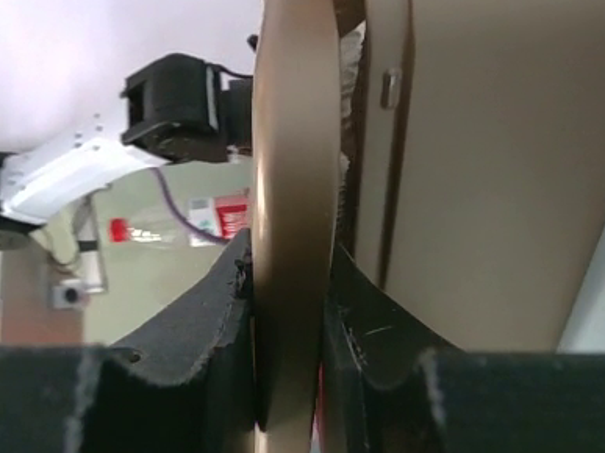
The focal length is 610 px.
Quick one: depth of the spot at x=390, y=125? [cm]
11.5
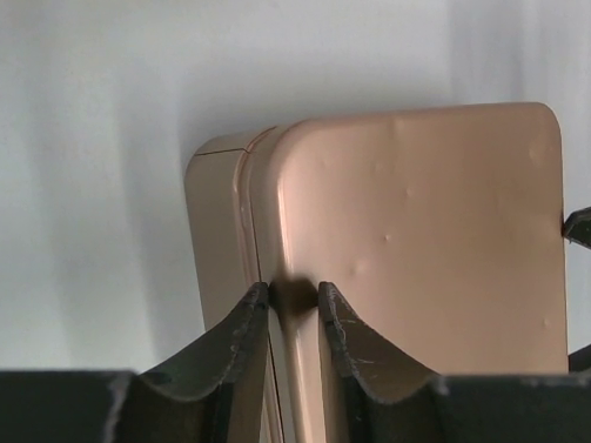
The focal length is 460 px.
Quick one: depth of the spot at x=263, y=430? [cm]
16.7
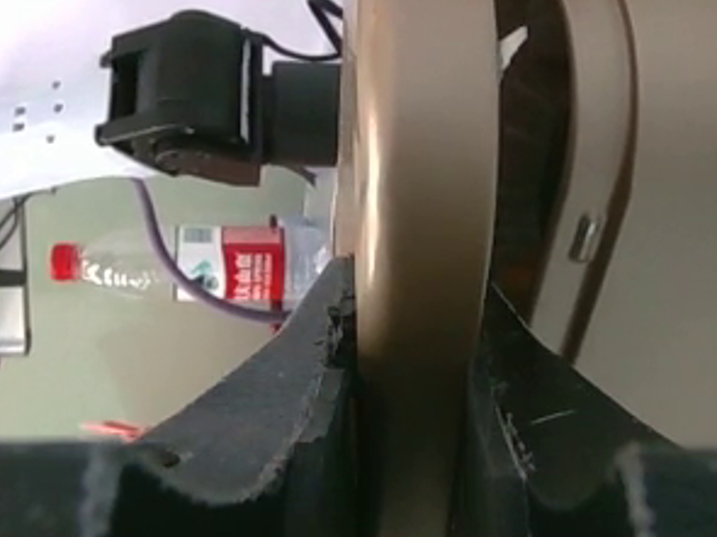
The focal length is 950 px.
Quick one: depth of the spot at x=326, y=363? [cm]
10.2
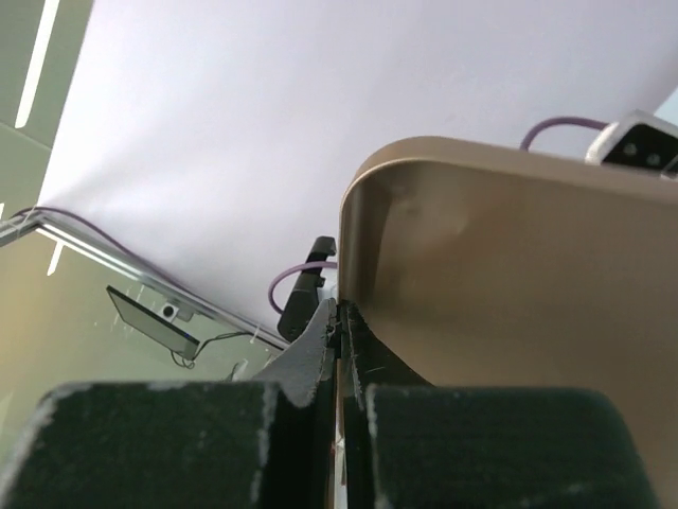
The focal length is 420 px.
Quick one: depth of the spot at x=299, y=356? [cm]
9.1
